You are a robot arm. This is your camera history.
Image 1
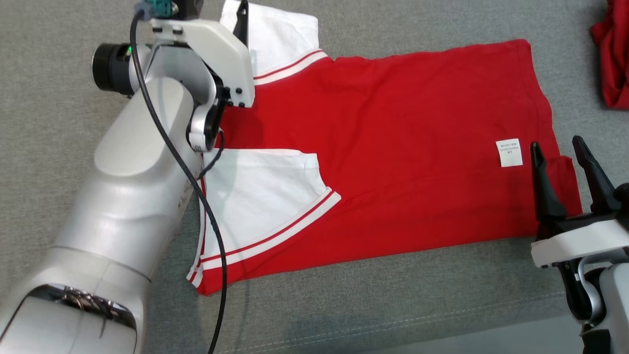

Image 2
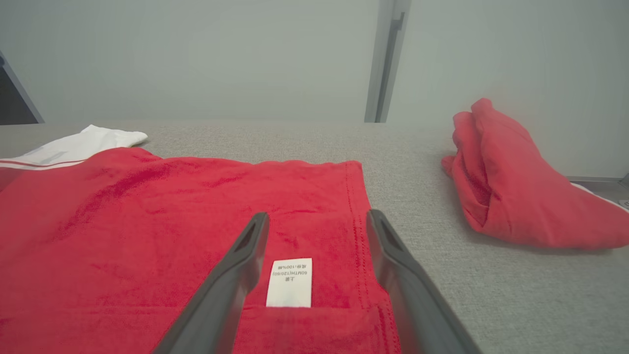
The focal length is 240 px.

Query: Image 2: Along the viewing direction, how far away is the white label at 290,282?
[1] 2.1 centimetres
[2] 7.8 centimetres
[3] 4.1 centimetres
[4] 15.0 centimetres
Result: [4] 15.0 centimetres
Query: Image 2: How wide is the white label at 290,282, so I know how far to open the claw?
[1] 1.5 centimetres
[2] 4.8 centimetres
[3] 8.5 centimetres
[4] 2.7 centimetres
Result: [4] 2.7 centimetres
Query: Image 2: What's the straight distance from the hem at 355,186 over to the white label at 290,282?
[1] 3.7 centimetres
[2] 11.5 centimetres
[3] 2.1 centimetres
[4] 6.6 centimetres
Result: [2] 11.5 centimetres
